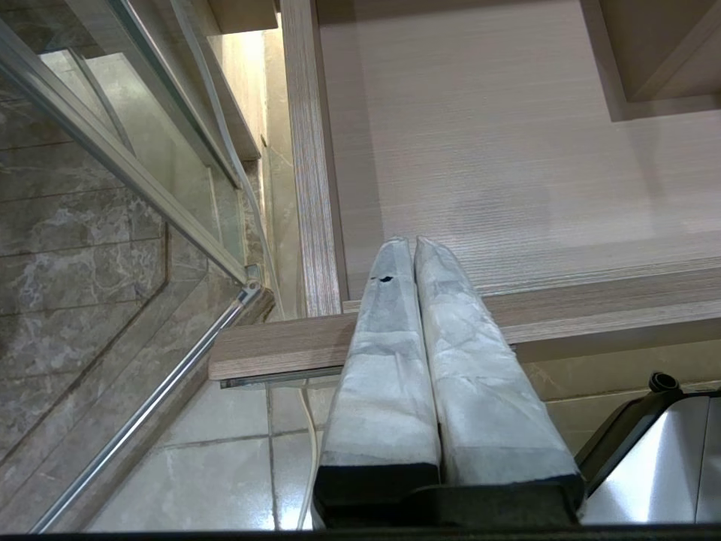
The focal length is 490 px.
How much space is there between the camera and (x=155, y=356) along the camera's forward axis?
1.754 feet

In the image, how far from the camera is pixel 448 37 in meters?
0.403

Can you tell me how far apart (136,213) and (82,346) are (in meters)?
0.169

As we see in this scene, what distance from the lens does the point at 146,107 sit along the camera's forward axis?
358 mm

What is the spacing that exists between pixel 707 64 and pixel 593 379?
0.348 meters

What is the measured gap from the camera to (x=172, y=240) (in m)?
0.600

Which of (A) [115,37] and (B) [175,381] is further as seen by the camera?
(B) [175,381]

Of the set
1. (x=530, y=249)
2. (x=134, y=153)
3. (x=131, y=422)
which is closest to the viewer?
(x=134, y=153)

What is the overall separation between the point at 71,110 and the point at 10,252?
1.428 ft

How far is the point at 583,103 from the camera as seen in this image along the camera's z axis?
38.3cm

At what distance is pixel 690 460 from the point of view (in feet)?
1.069

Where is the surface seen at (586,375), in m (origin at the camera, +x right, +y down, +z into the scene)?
(0.262, 0.122, 0.562)

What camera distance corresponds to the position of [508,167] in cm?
37.2

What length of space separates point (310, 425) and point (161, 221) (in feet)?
1.003

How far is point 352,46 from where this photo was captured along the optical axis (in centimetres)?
40.2

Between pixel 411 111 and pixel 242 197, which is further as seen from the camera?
pixel 242 197

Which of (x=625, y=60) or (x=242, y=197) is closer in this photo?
(x=625, y=60)

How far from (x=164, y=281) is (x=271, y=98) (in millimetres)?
286

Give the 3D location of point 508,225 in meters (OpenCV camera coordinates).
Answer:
(0.109, -0.033, 0.360)

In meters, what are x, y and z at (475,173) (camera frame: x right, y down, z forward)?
(0.087, -0.074, 0.372)

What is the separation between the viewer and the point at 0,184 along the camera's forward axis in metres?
0.618

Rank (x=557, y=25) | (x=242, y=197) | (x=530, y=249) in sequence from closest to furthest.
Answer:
(x=530, y=249) → (x=557, y=25) → (x=242, y=197)

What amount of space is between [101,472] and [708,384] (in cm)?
67.9
